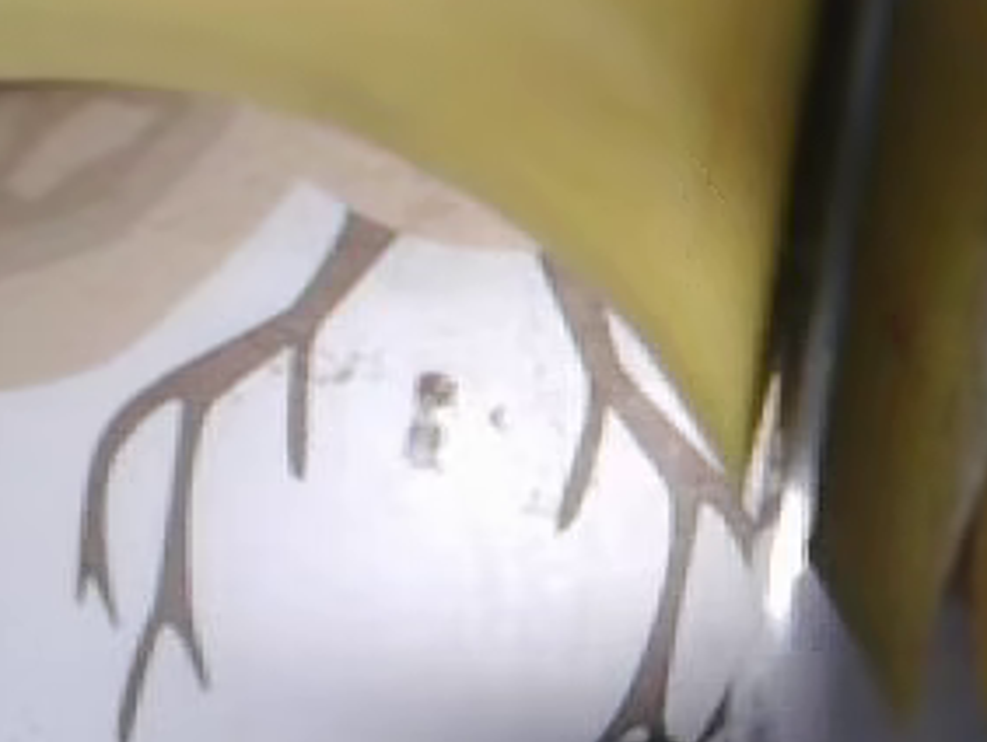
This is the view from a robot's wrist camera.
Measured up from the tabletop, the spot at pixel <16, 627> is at 0.0 centimeters.
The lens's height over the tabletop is 15.8 centimeters.
